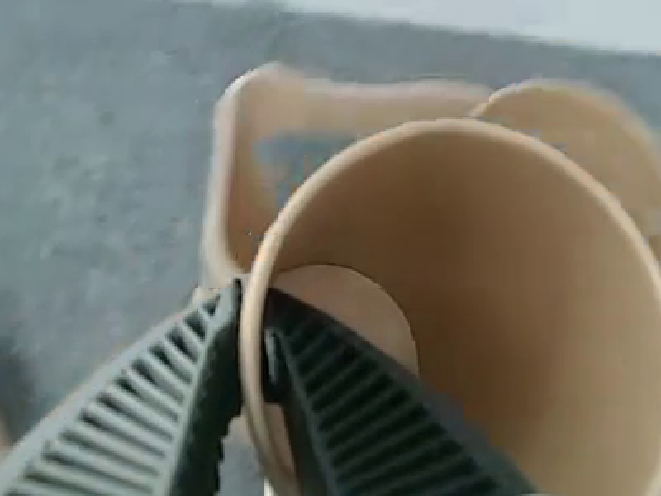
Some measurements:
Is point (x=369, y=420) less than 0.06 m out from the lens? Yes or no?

No.

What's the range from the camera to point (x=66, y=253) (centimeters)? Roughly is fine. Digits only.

37

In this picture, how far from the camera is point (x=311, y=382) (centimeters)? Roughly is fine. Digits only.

11

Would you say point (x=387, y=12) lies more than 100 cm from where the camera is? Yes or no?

No.

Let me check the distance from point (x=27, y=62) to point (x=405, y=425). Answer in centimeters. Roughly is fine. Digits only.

39

